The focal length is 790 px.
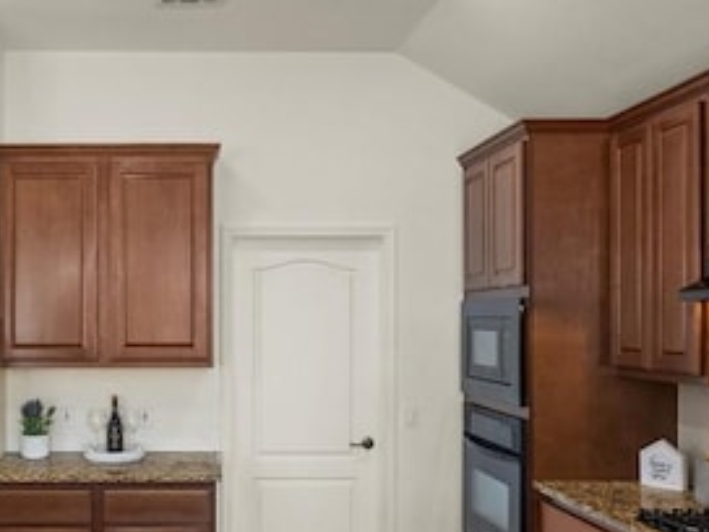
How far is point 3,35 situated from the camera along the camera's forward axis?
3.88m

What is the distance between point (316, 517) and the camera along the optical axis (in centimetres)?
441

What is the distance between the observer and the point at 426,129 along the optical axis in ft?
15.1

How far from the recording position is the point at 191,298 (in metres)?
3.90

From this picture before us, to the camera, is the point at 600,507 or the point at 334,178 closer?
the point at 600,507

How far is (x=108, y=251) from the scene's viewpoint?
3.83 m

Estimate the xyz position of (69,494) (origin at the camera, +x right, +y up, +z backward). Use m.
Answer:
(-1.33, -1.07, -3.46)

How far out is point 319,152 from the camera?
176 inches

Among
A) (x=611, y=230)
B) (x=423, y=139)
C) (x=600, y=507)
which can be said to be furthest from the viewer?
(x=423, y=139)

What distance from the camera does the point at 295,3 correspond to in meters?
3.77

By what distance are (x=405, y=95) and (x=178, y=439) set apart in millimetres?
2286

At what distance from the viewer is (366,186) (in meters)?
4.51

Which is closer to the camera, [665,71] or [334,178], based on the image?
[665,71]

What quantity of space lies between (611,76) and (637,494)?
178 centimetres

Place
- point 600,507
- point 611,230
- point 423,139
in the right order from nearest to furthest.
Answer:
point 600,507, point 611,230, point 423,139

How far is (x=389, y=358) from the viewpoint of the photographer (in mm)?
4464

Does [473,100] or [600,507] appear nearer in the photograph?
[600,507]

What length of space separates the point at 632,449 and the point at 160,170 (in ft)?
8.46

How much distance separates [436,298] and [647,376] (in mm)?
1275

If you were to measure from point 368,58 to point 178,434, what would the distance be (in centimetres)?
233

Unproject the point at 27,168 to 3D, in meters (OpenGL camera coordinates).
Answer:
(-1.65, 0.50, -3.78)

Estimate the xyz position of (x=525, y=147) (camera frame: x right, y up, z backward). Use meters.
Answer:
(0.74, 0.53, -3.86)

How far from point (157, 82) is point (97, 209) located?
2.88ft
